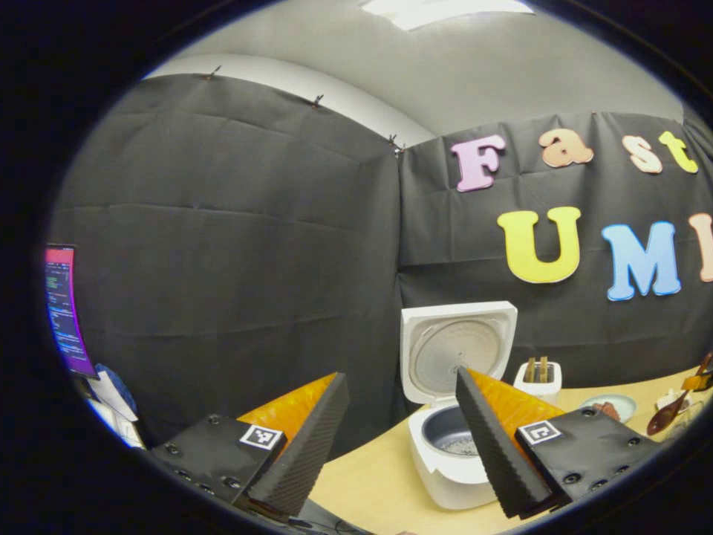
| depth to the point at column 341, row 99 | 176.4 centimeters |
| nearer the camera, the point at column 538, row 154 or the point at column 419, row 340 | The point at column 419, row 340 |
| real distance the point at column 241, row 318 to the point at column 336, row 122 | 106.5 centimeters |
| distance camera to the point at column 497, row 111 | 175.4 centimeters |
| depth at the point at column 406, row 438 | 45.0 centimeters |
